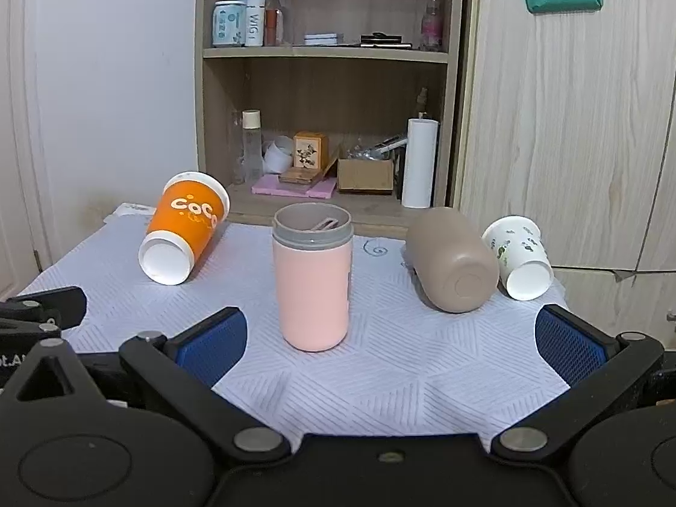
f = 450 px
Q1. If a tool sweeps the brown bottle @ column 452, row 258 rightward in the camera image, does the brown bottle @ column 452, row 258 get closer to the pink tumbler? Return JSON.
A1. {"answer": "no"}

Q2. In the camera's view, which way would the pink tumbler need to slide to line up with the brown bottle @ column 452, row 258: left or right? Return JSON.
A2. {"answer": "right"}

